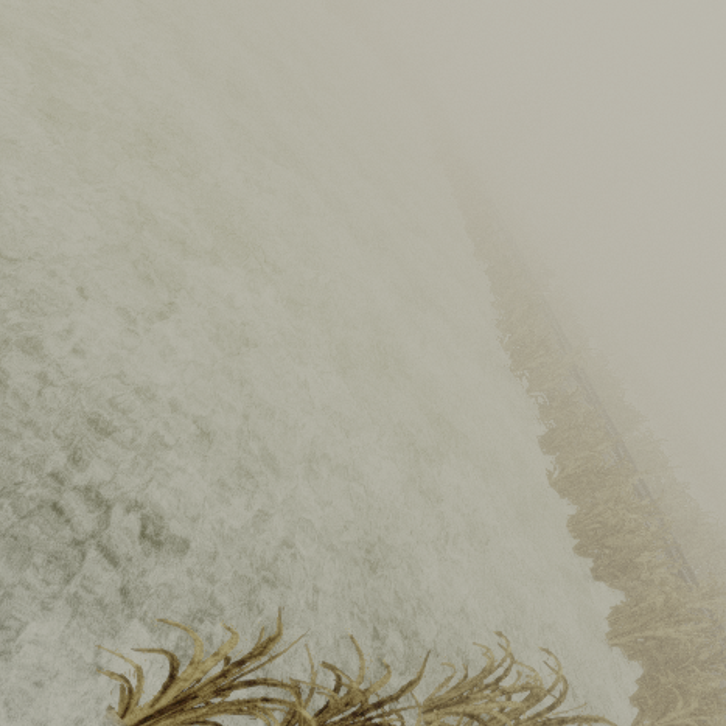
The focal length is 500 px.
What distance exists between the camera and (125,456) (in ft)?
14.6

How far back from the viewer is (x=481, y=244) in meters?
25.4

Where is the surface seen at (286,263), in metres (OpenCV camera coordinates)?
(-1.48, -1.92, 9.48)

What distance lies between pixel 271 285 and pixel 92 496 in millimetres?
5155

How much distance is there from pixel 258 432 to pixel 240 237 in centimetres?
417

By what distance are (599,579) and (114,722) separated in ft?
35.3

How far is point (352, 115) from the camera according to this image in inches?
914

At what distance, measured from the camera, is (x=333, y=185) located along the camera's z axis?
584 inches

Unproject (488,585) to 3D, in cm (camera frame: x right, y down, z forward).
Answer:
(199, 354, 808)

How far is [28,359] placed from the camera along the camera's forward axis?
4272mm

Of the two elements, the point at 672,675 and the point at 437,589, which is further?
the point at 672,675

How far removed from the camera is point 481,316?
64.2 feet

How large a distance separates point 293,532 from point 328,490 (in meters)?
1.00

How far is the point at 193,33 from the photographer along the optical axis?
42.3 feet

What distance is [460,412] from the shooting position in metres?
11.8

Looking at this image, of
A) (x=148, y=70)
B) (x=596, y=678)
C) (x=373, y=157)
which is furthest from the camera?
(x=373, y=157)

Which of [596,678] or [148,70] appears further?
[148,70]

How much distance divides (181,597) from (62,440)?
1.65m

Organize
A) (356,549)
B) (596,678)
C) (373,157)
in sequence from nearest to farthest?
1. (356,549)
2. (596,678)
3. (373,157)

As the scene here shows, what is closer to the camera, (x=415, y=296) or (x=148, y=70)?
(x=148, y=70)

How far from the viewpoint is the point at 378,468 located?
25.1ft
